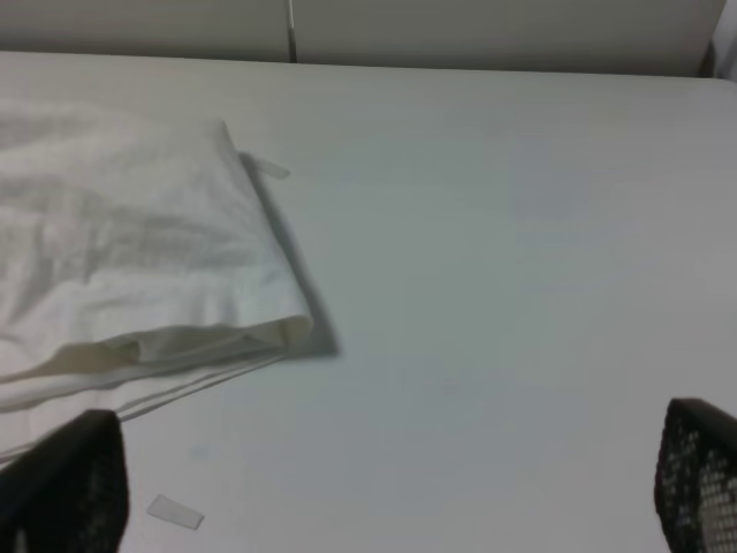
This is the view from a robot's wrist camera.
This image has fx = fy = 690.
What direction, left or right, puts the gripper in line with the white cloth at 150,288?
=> left
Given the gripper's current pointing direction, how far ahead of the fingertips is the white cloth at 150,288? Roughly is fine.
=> about 0.26 metres
